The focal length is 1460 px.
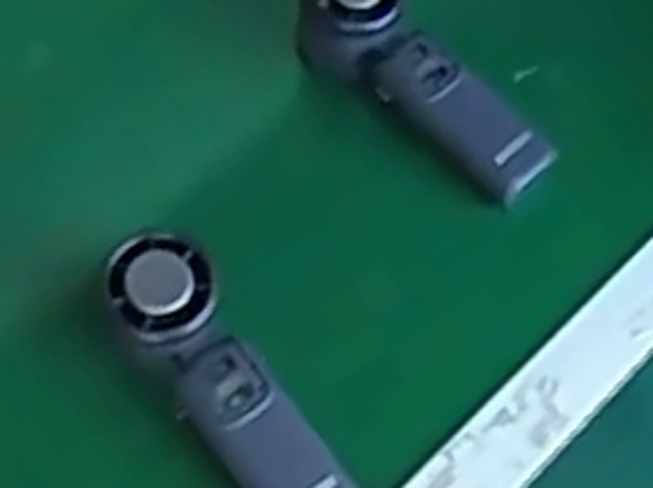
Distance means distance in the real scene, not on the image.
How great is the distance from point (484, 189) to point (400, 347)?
0.106 m

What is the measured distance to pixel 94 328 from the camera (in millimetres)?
703

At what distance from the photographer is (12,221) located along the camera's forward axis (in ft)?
2.337

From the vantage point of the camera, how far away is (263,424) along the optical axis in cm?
67.8

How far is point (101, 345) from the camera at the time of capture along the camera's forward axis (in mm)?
703

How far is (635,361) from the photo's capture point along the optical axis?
71.6cm

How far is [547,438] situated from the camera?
0.697 metres

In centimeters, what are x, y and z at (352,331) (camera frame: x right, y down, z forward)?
(1.2, 4.2, 70.5)

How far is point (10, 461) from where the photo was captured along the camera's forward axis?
2.286 feet

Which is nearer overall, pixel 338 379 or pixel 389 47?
pixel 338 379

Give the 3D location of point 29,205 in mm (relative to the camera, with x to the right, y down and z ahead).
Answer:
(-142, -19, 714)

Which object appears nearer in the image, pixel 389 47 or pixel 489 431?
pixel 489 431

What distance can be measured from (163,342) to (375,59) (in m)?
0.193

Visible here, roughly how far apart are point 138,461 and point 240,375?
0.204 ft

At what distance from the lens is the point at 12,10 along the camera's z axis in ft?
2.628

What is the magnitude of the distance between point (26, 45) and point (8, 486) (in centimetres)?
24.6

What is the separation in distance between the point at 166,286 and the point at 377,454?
127 millimetres

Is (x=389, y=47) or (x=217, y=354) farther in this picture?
(x=389, y=47)

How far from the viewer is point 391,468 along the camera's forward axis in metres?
0.689

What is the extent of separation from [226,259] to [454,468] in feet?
0.483

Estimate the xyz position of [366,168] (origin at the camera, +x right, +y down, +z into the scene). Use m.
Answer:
(0.020, -0.038, 0.742)
